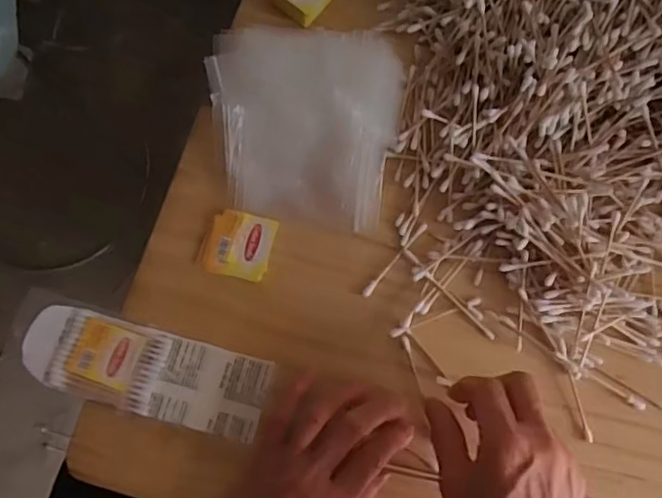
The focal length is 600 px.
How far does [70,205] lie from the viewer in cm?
96.6

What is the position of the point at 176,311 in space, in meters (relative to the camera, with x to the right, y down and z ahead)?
(-0.112, 0.045, 0.431)

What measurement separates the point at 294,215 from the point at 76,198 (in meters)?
0.657

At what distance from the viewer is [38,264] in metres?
0.933

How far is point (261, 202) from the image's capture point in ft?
1.454

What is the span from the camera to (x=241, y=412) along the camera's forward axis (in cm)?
41.3

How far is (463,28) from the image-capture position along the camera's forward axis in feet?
1.468

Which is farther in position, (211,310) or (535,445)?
(211,310)

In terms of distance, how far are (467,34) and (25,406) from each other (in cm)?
79.9

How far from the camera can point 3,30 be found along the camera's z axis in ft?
1.900

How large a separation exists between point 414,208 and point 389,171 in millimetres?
35

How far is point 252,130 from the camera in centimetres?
43.7

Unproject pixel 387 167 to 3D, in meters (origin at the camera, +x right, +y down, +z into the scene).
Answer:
(0.043, -0.062, 0.454)

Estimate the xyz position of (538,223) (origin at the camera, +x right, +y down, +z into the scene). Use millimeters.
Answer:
(142, -18, 409)

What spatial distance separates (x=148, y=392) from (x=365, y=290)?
0.552 feet

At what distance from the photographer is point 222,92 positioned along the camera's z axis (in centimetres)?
43.8

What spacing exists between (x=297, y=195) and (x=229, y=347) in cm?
12.1

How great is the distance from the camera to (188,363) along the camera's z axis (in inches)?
16.61

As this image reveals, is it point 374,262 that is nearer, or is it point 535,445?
point 535,445
